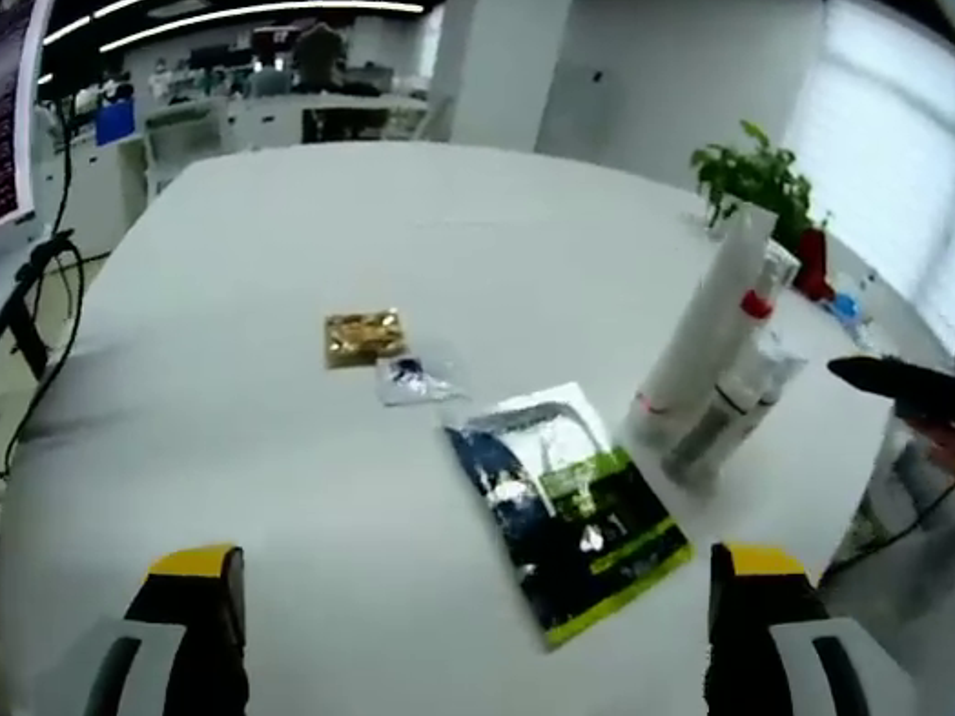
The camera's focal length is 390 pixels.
Suppose the gold packet @ (361,339) and the potted plant @ (757,175) were aligned directly in front of the lens, one behind the other. Which would be hidden, the potted plant @ (757,175) or the gold packet @ (361,339)?
A: the gold packet B: the potted plant

B

Which way would a fan aimed from the gold packet @ (361,339) at the potted plant @ (757,175) push the air, right or left as seen by the camera?
A: right B: left

A

Is the gold packet @ (361,339)'s pixel column index in the image higher than the potted plant @ (757,175)'s?
A: no B: yes

A

Subtracting the camera distance of the potted plant @ (757,175) from that of the gold packet @ (361,339), is the result negative or positive?
A: negative B: positive

A

If you scatter-plot the objects' pixel coordinates on matplotlib's default y-up axes without inverting them, which of the gold packet @ (361,339) or the potted plant @ (757,175) is plotted higher?
A: the potted plant B: the gold packet

B

